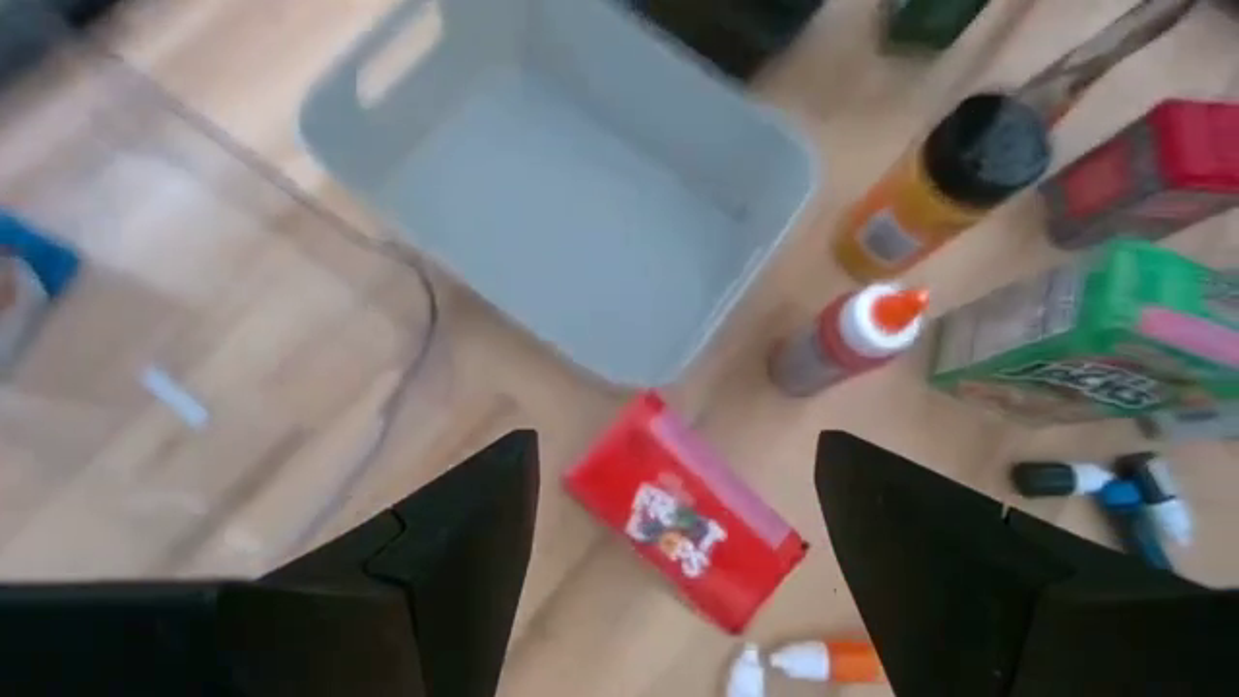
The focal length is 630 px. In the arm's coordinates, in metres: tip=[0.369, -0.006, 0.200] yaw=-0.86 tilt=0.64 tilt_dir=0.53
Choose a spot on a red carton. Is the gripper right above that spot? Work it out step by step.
Red carton: pixel (682, 514)
Spot straight below the gripper: (621, 495)
Error right in the picture: about 0.018 m
Error up in the picture: about -0.006 m
Picture right, in the arm's axes = (cos(yaw), sin(yaw)) = (cos(-0.86), sin(-0.86)) = (0.652, -0.758)
Picture up, in the arm's axes = (-sin(yaw), cos(yaw)) = (0.758, 0.652)
Move = error right * picture right + error up * picture up = 0.018 * (0.652, -0.758) + (-0.006) * (0.758, 0.652) = (0.007, -0.018) m
New position = tip + move = (0.369, -0.006) + (0.007, -0.018) = (0.376, -0.024) m
Distance to move = sqrt(0.007^2 + (-0.018)^2) = 0.019 m
Lined up (within 0.02 m)? 0.019 < 0.02, so yes
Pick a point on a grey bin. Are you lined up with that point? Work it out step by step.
Grey bin: pixel (562, 184)
Spot straight below the gripper: (621, 495)
Error right in the picture: about -0.020 m
Error up in the picture: about 0.173 m
Picture right, in the arm's axes = (cos(yaw), sin(yaw)) = (cos(-0.86), sin(-0.86)) = (0.652, -0.758)
Picture up, in the arm's axes = (-sin(yaw), cos(yaw)) = (0.758, 0.652)
Move = error right * picture right + error up * picture up = -0.020 * (0.652, -0.758) + 0.173 * (0.758, 0.652) = (0.118, 0.128) m
New position = tip + move = (0.369, -0.006) + (0.118, 0.128) = (0.487, 0.122) m
Distance to move = sqrt(0.118^2 + 0.128^2) = 0.174 m
Lined up (within 0.02 m)? 0.174 >= 0.02, so no
